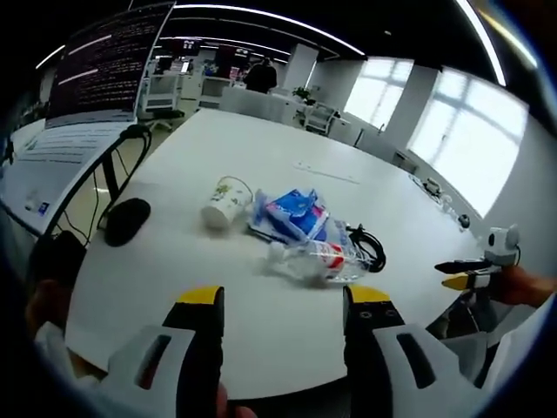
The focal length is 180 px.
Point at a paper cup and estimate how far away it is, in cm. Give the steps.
Position in the image: (232, 195)
Edge pixels: (206, 225), (243, 181)
Span in pixels = sqrt((243 - 206)**2 + (225 - 181)**2) = 57 px
True span ~ 10.0 cm
Depth = focal length * true span / span in pixels = 180 * 10.0 / 57 = 31.6 cm
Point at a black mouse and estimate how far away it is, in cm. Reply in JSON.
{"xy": [130, 213], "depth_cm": 22.4}
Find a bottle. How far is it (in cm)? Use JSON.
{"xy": [312, 260], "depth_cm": 25.8}
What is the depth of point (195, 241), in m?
0.265
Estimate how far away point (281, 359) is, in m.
0.169
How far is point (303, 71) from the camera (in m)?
4.623
